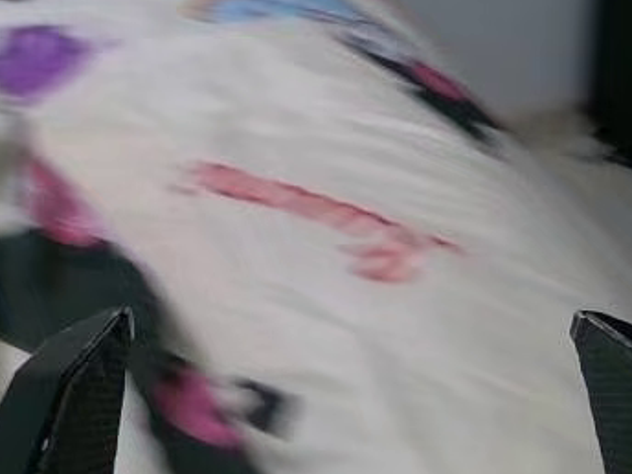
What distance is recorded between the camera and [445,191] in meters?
0.349

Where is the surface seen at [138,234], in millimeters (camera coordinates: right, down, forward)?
(-82, -2, 342)

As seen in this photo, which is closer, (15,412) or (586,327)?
(15,412)

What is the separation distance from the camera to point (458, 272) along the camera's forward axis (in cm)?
30.1

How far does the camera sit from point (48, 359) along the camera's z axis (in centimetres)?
9.2

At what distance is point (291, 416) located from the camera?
245mm

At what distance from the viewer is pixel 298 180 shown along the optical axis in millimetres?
363

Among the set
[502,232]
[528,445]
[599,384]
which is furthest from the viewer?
[502,232]

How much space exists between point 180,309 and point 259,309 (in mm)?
32

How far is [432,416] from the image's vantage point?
243mm

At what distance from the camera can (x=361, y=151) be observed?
15.01 inches

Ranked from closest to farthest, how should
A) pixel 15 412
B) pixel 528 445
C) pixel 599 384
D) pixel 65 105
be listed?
1. pixel 15 412
2. pixel 599 384
3. pixel 528 445
4. pixel 65 105

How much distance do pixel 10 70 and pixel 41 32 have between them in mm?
66

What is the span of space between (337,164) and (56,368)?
293 mm

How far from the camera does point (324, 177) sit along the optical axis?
364 mm

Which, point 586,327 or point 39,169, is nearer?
point 586,327

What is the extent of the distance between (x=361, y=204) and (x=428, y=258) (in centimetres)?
4.9

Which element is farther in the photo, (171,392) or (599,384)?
(171,392)

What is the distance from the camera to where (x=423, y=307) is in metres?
0.283

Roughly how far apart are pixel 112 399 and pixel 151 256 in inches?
9.07

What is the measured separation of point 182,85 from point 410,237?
212mm

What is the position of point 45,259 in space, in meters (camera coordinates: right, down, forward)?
(-0.114, 0.009, 0.310)

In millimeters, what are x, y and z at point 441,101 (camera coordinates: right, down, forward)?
(74, -79, 438)
